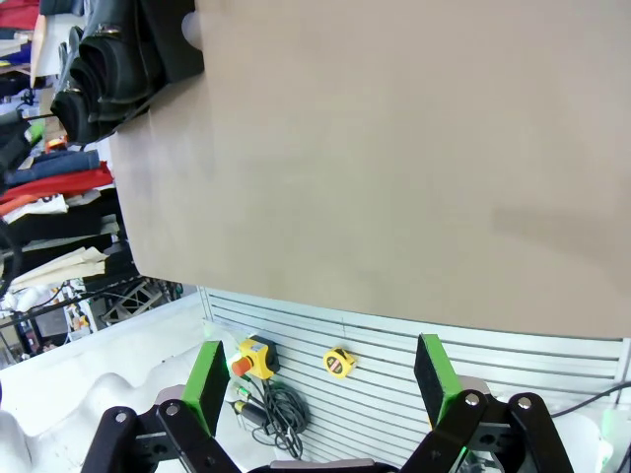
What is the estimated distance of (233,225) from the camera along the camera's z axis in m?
0.558

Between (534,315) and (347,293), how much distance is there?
22.5 cm

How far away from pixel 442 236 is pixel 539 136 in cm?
13.6

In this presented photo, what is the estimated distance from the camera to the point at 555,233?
0.864 feet

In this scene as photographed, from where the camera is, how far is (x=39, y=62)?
8.038ft

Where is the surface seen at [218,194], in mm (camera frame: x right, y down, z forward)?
(-156, -78, 564)

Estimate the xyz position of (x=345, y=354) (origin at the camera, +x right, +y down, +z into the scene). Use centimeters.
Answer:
(5.8, 21.3, 66.3)

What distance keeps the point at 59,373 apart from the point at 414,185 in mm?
1798

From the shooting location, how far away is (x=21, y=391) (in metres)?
1.162

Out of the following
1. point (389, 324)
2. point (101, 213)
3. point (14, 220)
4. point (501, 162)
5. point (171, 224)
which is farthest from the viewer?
point (101, 213)

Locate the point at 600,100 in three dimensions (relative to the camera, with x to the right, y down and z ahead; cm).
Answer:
(22.9, -11.4, 20.5)

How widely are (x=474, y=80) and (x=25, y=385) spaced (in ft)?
6.403

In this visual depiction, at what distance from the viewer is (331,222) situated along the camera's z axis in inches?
16.75

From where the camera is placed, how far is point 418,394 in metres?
0.583

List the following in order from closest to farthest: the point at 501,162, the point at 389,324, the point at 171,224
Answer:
the point at 501,162 < the point at 389,324 < the point at 171,224

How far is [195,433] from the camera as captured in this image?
92 millimetres

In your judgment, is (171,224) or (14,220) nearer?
(171,224)

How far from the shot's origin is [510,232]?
0.960 feet

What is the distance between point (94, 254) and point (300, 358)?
127.4 cm

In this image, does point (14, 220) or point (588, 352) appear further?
point (14, 220)

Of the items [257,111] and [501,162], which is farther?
[257,111]

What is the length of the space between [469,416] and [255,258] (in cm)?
47.1

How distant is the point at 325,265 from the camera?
451mm
